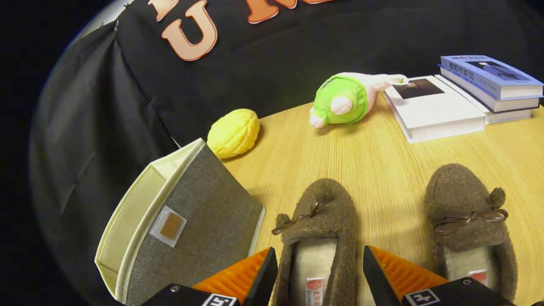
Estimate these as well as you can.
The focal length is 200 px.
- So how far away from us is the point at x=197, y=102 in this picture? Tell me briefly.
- Close to 0.851m.
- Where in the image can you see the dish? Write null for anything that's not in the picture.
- null
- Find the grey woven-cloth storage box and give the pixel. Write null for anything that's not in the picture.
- x=190, y=233
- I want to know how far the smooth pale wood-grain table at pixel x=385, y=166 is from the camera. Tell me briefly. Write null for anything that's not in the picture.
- Estimated at 0.281m.
